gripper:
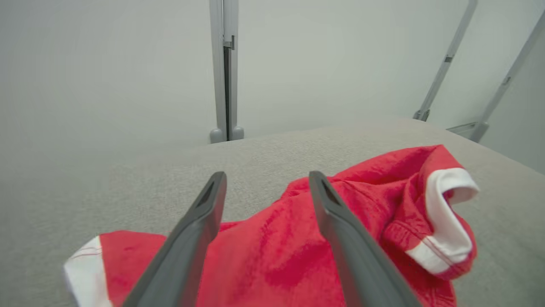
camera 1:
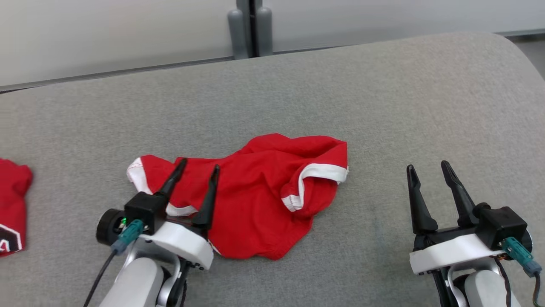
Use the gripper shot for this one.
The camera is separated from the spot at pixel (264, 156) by 0.33m.
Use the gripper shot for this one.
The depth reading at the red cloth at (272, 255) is 0.15m.
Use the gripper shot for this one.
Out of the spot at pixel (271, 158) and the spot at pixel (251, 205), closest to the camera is the spot at pixel (251, 205).
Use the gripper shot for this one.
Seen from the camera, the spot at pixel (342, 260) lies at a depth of 0.07m.
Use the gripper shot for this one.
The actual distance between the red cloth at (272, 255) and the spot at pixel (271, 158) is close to 0.19m.
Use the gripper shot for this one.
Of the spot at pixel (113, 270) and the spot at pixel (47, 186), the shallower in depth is the spot at pixel (113, 270).
